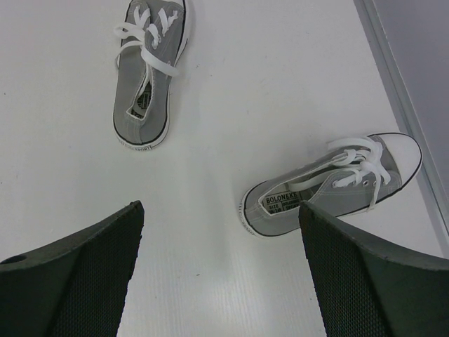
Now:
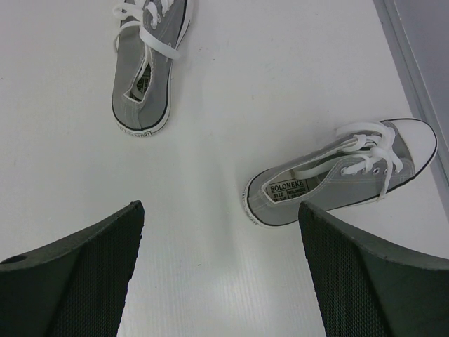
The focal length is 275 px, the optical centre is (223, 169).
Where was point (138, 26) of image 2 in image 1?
[139, 46]
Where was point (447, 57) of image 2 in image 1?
[429, 75]
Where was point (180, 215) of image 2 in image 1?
[179, 226]
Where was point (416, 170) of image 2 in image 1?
[403, 181]
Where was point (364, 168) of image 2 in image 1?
[354, 180]
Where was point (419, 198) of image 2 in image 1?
[406, 208]
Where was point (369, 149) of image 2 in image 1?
[358, 163]
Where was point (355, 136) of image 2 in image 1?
[345, 151]
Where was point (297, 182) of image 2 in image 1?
[292, 194]
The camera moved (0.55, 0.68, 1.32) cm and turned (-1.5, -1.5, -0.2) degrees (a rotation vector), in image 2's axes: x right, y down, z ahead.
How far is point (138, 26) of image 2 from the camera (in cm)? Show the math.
Match in image 1: (139, 46)
Lens distortion: small
Corrected for the turn = (139, 46) rotated by (1.5, 1.5, 0.2) degrees = (146, 38)
Parallax in y = 38 - 26 = 12 px
Pixels from centre = 38 - 169 = -131 px
Depth = (focal length * move down - pixels from centre * move ahead) / parallax = (275 * 0.68 - (-131) * 1.32) / 12 = (187 - (-172.92)) / 12 = 359.92 / 12 = 30.0 cm
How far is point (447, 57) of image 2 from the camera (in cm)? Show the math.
Match in image 1: (429, 75)
Lens distortion: small
Corrected for the turn = (429, 75) rotated by (1.5, 1.5, 0.2) degrees = (443, 66)
Parallax in y = 66 - 57 = 9 px, too small to triangulate
Depth ~ 41.2 cm
